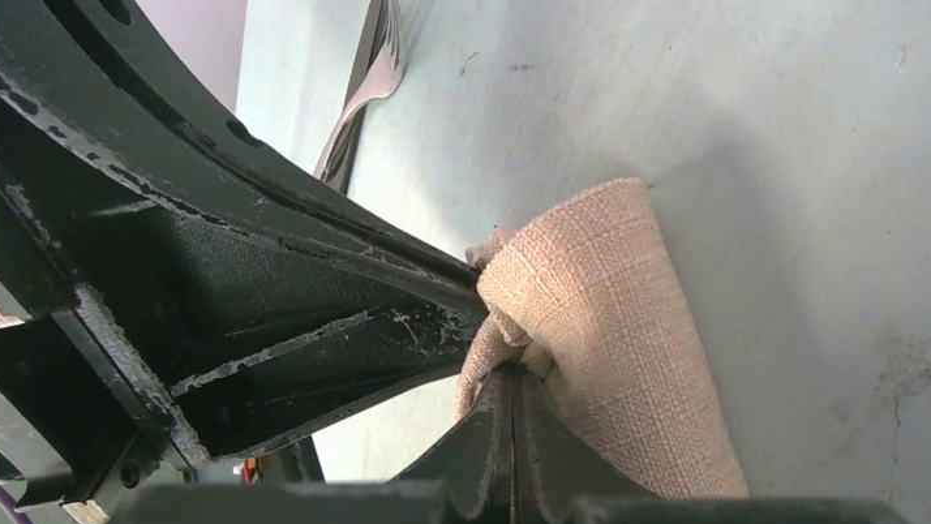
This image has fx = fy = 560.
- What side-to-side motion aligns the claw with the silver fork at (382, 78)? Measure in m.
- I'd say 0.054 metres left.
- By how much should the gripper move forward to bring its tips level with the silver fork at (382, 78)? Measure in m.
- About 0.139 metres, forward only.
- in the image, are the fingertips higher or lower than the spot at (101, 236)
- The fingertips are lower in the image.
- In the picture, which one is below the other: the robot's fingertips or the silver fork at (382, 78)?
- The robot's fingertips appear below the silver fork at (382, 78) in the picture.
